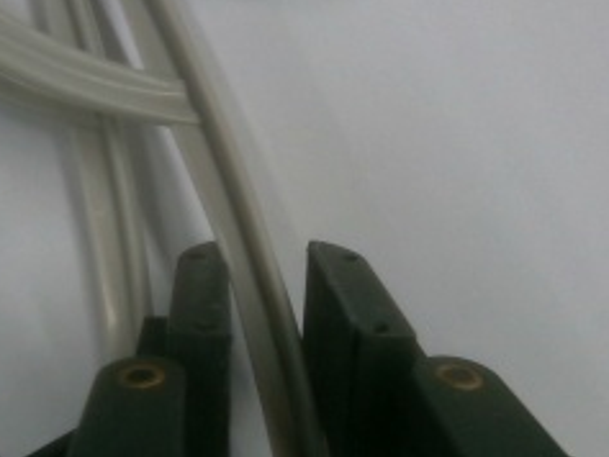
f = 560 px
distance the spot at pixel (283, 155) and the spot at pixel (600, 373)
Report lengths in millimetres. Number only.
95

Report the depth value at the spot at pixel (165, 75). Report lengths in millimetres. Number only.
99

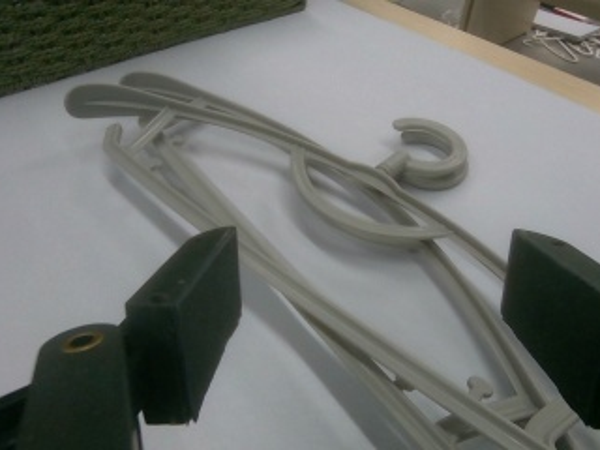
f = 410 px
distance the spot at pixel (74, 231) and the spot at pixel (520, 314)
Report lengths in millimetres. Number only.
261

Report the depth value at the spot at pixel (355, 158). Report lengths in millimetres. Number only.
306

